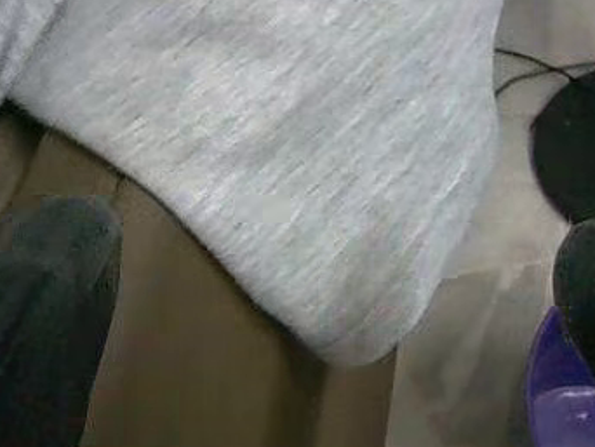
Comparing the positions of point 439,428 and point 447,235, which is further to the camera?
point 439,428

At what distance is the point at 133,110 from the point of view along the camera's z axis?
5.96 inches

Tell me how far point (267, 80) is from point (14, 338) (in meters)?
0.103

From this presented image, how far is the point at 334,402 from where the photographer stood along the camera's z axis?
0.223 meters

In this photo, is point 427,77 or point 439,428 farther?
point 439,428

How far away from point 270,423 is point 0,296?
4.86 inches

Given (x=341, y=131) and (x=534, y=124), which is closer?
(x=341, y=131)

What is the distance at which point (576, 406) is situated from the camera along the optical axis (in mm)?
818

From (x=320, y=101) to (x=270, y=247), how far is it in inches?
1.41

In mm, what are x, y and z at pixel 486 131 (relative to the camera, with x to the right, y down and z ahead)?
(56, -27, 212)

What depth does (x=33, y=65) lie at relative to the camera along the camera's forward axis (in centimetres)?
15.1

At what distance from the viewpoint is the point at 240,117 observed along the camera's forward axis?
0.515 ft

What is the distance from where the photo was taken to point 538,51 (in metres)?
1.007

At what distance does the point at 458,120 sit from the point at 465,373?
2.301ft

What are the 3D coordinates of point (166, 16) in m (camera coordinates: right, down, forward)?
(-0.029, -0.046, 0.156)

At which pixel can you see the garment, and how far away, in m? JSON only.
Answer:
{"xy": [258, 39], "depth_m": 0.159}

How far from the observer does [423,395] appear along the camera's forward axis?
845 mm

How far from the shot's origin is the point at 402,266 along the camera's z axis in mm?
184
